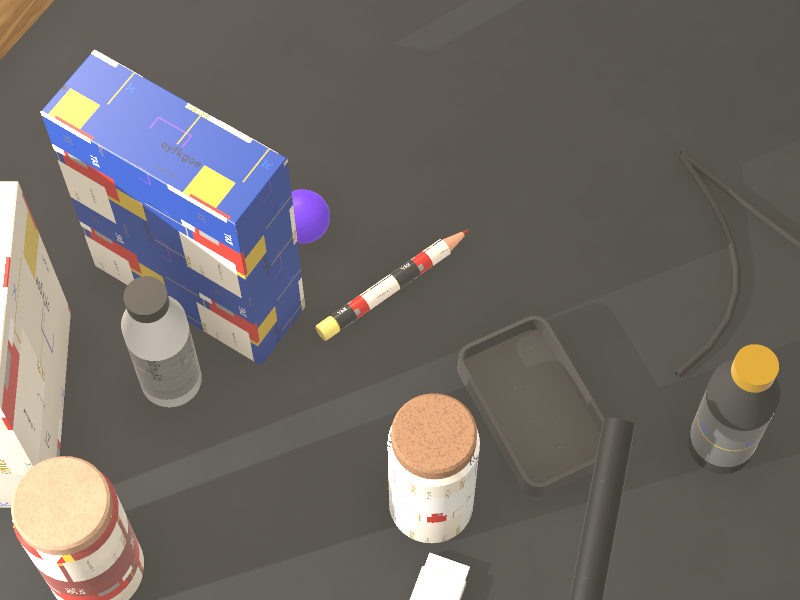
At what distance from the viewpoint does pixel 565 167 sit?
4.521 feet

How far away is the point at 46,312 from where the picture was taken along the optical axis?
1.228m

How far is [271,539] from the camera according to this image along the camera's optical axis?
1.240 meters

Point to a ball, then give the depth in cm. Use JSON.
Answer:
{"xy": [310, 215], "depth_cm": 131.4}

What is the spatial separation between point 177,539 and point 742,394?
420 mm

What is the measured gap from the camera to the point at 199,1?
4.760 feet

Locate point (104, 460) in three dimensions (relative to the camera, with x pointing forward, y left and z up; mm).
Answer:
(1267, 221, -120)

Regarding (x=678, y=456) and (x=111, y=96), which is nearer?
(x=111, y=96)

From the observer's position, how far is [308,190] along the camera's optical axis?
4.359 ft

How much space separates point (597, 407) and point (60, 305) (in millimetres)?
410

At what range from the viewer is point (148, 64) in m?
1.423

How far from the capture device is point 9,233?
1122 mm

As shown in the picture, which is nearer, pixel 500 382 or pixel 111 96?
pixel 111 96

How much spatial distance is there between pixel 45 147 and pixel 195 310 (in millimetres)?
215

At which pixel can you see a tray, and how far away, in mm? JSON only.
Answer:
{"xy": [533, 404], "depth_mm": 1283}

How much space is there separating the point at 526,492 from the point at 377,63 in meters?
0.396

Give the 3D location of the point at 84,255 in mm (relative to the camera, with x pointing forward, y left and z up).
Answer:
(1343, 250, 35)

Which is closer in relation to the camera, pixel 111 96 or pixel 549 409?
pixel 111 96

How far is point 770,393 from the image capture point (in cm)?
116.0
